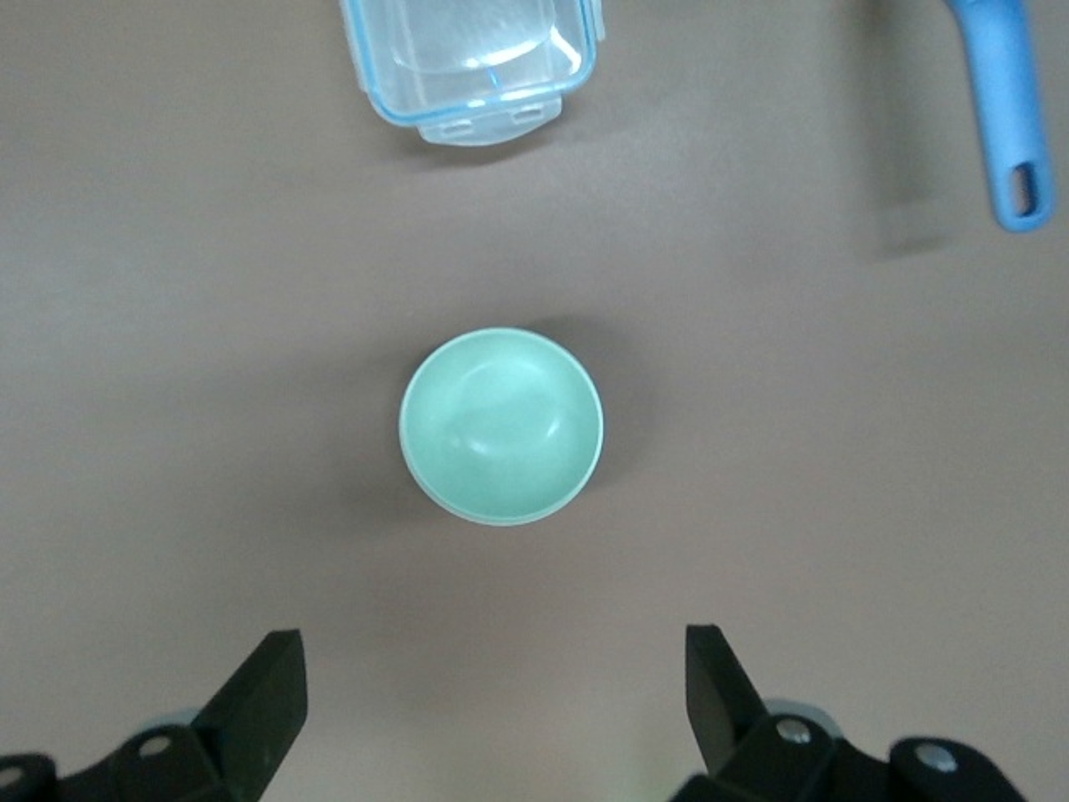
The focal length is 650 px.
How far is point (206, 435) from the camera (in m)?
0.481
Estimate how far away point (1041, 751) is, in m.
0.532
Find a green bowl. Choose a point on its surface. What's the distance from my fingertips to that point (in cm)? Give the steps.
Where the fingertips would meet: at (496, 639), depth ≈ 16.4 cm
Green bowl: at (503, 425), depth ≈ 46.7 cm
Forward = object depth - fingertip depth = 46.7 - 16.4 = 30.3 cm
Right of the fingertips ≈ -1.4 cm
Down from the fingertips ≈ -4.4 cm
Straight-line distance = sqrt(forward^2 + right^2 + down^2) = sqrt(30.3^2 + (-1.4)^2 + (-4.4)^2) = 30.6 cm
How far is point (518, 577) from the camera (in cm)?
50.5
